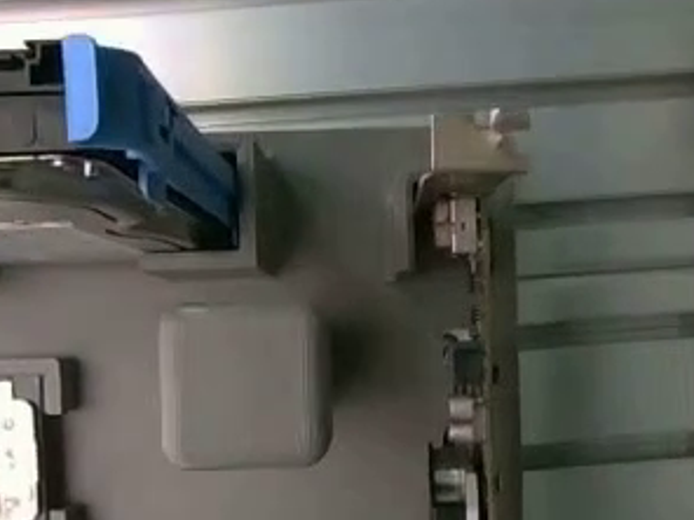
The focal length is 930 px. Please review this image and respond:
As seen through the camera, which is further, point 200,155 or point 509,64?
point 509,64

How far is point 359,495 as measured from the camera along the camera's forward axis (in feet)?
0.967

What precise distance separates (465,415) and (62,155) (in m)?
0.116

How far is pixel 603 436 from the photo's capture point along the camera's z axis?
296mm

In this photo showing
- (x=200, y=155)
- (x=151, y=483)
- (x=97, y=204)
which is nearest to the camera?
(x=97, y=204)

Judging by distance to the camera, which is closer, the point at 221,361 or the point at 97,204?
the point at 221,361

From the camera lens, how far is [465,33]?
1.013 ft

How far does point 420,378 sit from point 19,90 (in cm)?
17.4

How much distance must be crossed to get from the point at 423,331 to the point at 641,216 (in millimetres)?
81

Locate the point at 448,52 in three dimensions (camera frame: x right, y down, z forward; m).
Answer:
(0.034, -0.067, 0.309)

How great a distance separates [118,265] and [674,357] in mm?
183

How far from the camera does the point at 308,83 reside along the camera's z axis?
311 mm

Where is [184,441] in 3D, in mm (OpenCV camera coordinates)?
(-28, 31, 158)

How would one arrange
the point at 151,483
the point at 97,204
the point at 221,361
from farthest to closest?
the point at 151,483 → the point at 97,204 → the point at 221,361

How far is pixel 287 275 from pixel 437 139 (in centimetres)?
12.8

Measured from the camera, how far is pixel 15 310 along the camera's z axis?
11.91 inches

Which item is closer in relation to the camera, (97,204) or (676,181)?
(97,204)

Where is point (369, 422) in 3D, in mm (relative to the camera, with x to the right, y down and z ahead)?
(7, 53, 297)

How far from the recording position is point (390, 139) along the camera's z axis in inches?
11.95

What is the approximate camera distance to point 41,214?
0.610 feet

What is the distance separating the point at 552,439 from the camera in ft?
0.977

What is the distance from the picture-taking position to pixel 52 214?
0.186 m

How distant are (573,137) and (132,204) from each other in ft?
0.548
